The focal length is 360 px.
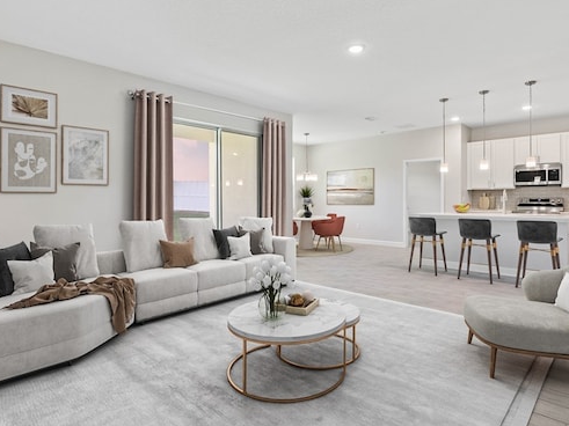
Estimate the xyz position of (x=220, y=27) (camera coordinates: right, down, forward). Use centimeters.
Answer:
(-61, -179, 340)

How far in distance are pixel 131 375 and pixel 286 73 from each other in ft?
12.5

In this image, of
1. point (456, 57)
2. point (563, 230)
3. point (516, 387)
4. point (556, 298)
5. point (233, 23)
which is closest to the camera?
point (516, 387)

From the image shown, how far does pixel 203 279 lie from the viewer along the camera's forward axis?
3945 mm

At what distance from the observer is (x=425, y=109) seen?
6537mm

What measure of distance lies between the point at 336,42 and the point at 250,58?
3.49 ft

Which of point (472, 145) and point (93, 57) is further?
point (472, 145)

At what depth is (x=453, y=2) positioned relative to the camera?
9.45 feet

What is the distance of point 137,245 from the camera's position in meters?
3.95

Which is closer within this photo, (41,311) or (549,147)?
(41,311)

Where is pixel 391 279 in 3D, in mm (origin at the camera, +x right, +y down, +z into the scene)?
(1599, 990, 5277)

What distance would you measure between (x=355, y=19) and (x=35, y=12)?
2.86 metres

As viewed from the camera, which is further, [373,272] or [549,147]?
[549,147]

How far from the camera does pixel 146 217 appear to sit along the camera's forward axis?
485 cm

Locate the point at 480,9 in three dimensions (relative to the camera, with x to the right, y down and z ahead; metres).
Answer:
(1.72, -1.78, 2.98)

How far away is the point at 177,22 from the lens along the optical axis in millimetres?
3327

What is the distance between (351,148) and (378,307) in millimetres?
6678

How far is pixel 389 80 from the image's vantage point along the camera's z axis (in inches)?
193

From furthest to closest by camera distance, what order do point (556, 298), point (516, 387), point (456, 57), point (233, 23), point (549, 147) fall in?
point (549, 147) → point (456, 57) → point (233, 23) → point (556, 298) → point (516, 387)

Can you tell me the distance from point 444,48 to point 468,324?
2923 millimetres

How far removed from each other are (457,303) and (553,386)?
179cm

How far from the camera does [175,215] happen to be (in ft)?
17.7

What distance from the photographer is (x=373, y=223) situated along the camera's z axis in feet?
31.1
